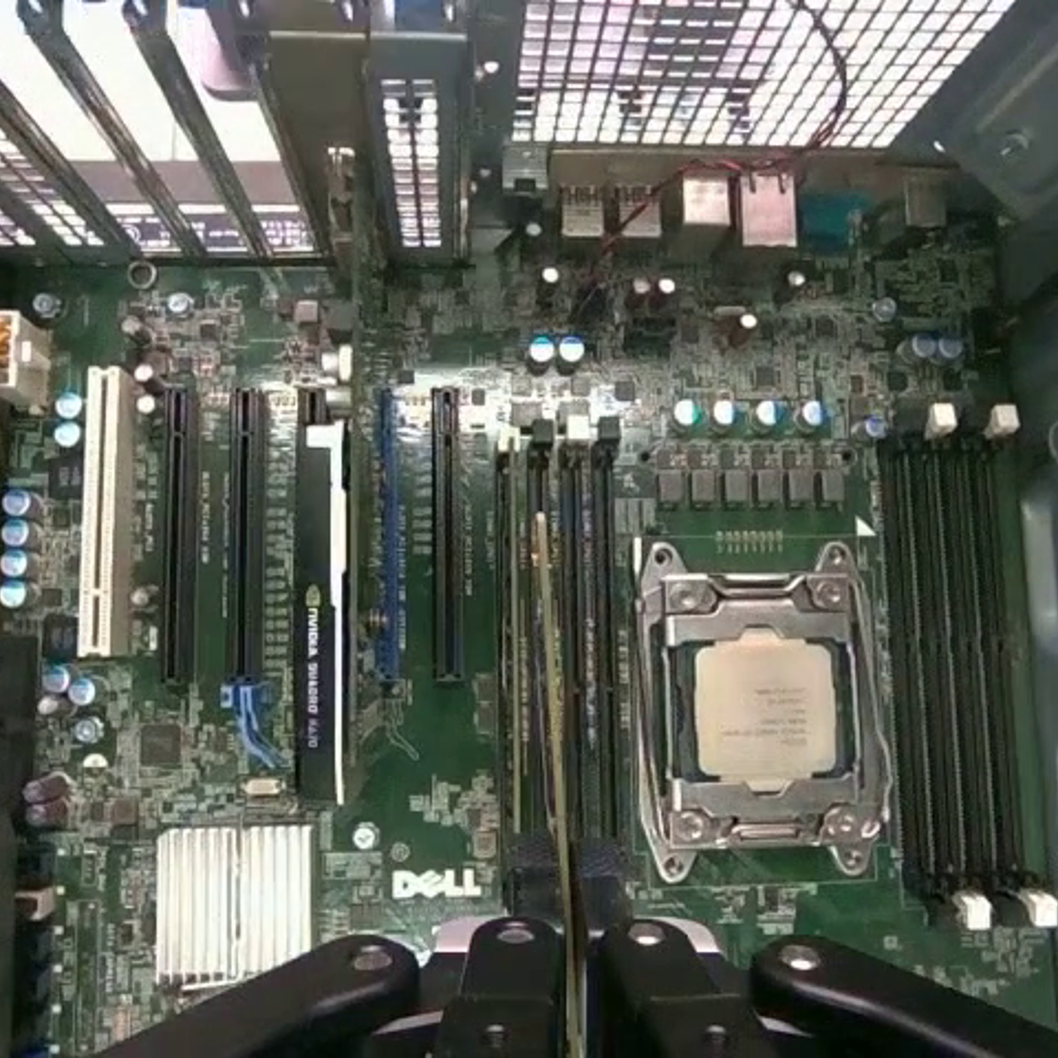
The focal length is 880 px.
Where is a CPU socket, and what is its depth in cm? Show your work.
Position in the image: (759, 726)
Edges: (758, 573), (765, 846)
Size in the image = √((765 - 758)² + (846 - 573)²) = 273 px
Actual size ≈ 8.3 cm
Depth = focal length × actual size / size in the image = 880 × 8.3 / 273 = 26.8 cm
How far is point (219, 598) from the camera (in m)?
0.267
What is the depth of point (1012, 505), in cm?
28.5
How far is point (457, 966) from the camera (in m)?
0.114
